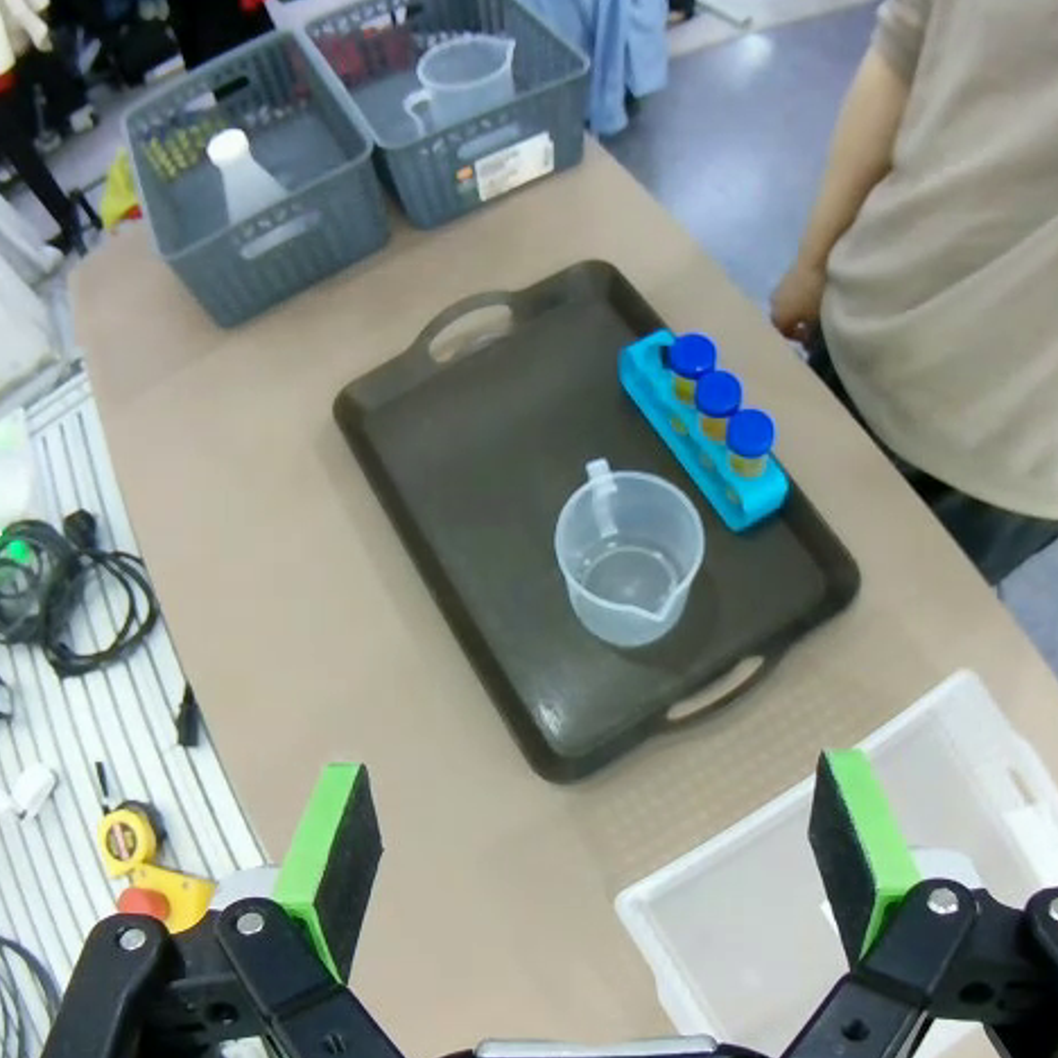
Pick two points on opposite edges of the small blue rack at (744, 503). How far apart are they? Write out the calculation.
Actual size ≈ 17.5 cm
Edge pixels: (637, 341), (768, 515)
Size in pixels = √((768 − 637)² + (515 − 341)²) = 218 px
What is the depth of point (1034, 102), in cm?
43.5
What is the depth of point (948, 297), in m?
0.582
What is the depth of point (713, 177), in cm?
197.8
